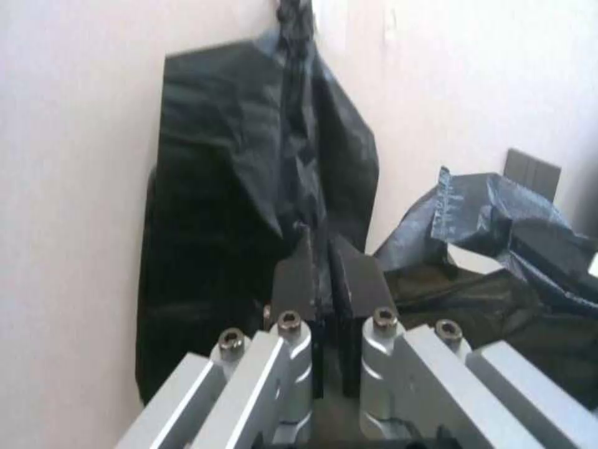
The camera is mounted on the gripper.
the point at (152, 92) distance from lens:
34 cm.
the point at (96, 236) distance from lens:
34 cm.
the point at (342, 45) distance from lens:
42 cm.
